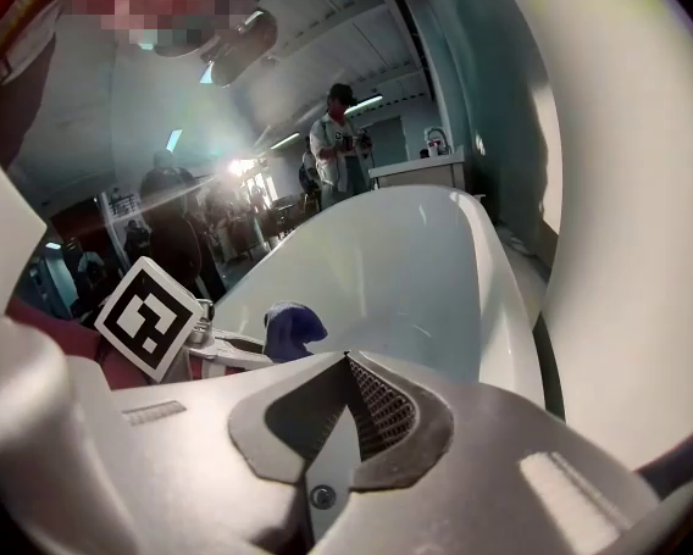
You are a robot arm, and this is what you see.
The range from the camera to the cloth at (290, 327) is 20.6 centimeters.
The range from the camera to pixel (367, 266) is 82.8 centimeters.
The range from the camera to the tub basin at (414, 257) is 73.8 centimeters.
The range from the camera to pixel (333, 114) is 116.0 centimeters.
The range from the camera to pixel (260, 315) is 53.9 centimeters.
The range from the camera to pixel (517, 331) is 16.2 centimeters.
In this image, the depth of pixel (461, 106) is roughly 91.6 centimeters.
